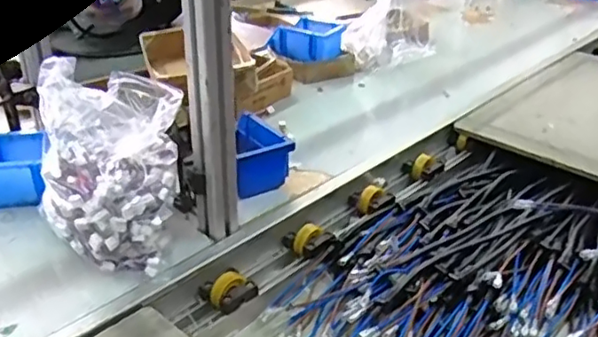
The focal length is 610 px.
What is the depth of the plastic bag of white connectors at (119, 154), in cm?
72.1
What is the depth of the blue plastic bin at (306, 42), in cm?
134.1
